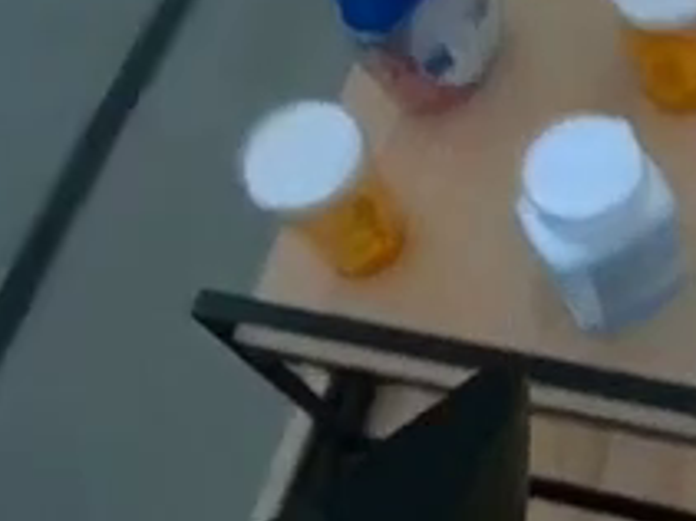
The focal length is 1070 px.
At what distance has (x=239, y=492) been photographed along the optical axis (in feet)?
5.09

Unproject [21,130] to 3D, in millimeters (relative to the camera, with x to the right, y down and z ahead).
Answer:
(-545, -228, 2043)

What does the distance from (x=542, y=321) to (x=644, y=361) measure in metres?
0.04

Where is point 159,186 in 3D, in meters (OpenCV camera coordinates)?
(-0.291, -0.122, 1.869)

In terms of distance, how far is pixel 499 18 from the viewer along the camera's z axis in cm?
46.3

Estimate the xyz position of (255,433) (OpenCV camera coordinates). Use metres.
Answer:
(-0.120, 0.243, 1.584)

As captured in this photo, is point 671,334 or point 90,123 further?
point 90,123

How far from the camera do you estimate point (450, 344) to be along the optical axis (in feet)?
1.25

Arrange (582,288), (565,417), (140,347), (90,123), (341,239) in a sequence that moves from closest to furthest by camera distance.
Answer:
(582,288)
(565,417)
(341,239)
(140,347)
(90,123)

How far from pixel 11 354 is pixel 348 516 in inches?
71.40

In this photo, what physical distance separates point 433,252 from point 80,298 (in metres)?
1.45

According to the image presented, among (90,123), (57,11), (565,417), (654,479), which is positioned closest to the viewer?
(565,417)

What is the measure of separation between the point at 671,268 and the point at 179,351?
1.38 metres

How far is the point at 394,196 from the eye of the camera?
43.9cm

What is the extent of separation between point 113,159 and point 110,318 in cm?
30.2

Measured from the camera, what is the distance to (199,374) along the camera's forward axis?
1.67 meters

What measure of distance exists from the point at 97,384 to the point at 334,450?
3.976ft

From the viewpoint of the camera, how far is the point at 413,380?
421 millimetres

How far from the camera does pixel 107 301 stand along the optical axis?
5.892 feet

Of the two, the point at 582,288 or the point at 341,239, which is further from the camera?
the point at 341,239

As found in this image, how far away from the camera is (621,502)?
0.51 metres

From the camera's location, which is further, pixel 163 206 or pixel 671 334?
pixel 163 206

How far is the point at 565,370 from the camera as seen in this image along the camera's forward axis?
36.0 cm
